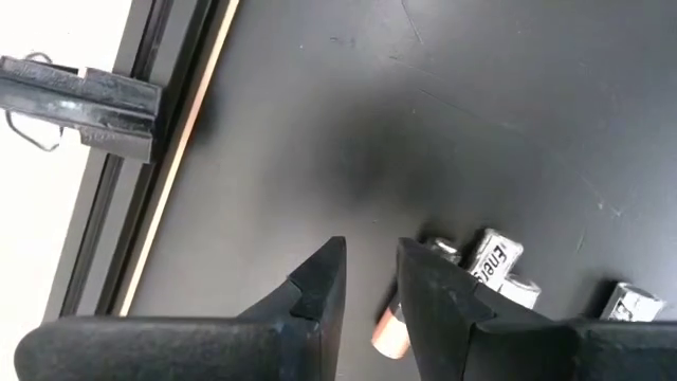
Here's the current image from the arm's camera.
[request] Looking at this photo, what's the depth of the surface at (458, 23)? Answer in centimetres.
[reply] Approx. 10.7 cm
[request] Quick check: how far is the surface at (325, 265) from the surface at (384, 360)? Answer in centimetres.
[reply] Approx. 7.2 cm
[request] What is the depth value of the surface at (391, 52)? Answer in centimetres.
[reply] Approx. 11.0 cm
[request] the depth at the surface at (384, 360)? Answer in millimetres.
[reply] Approx. 132 mm
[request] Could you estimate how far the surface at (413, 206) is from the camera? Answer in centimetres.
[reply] Approx. 11.6 cm
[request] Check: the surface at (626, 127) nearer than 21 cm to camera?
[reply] Yes
